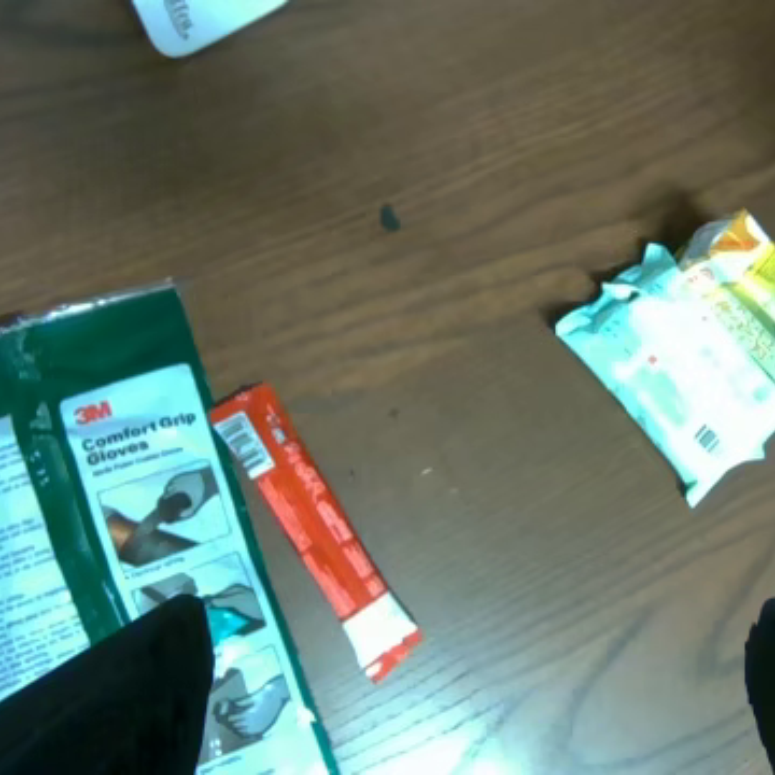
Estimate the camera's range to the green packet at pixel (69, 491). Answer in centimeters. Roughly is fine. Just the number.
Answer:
32
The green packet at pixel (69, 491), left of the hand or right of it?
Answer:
left
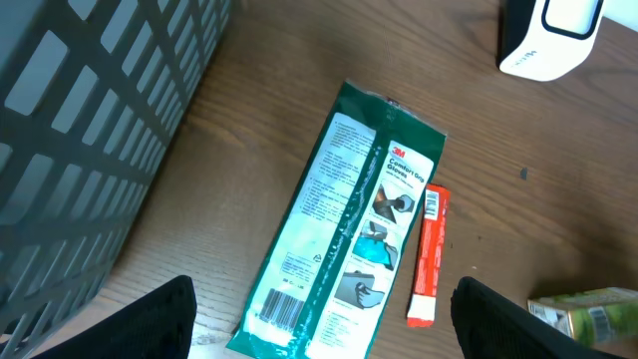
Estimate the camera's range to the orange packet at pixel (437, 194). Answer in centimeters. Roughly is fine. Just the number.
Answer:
37
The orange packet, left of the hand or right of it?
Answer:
right
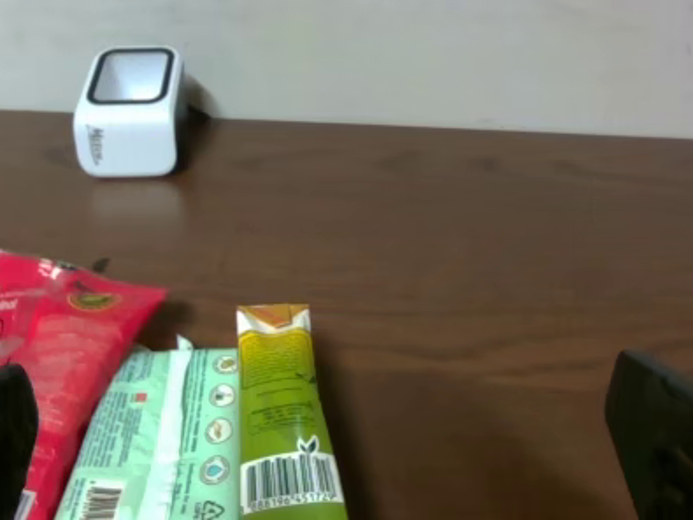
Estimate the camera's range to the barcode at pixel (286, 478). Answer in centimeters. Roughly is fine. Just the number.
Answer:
20
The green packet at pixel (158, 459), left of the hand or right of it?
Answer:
left
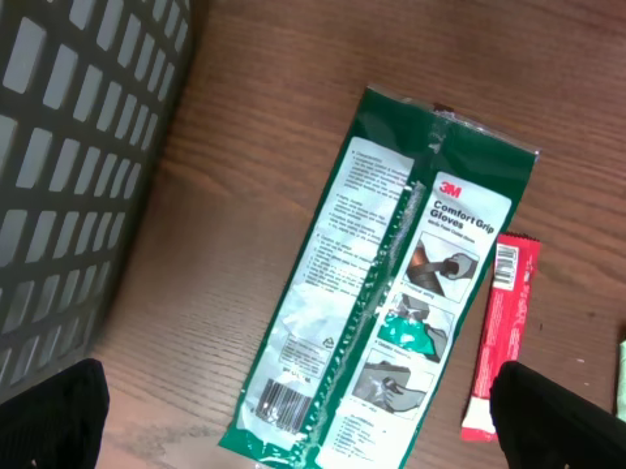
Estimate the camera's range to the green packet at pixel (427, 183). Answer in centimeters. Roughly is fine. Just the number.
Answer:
32
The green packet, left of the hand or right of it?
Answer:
right
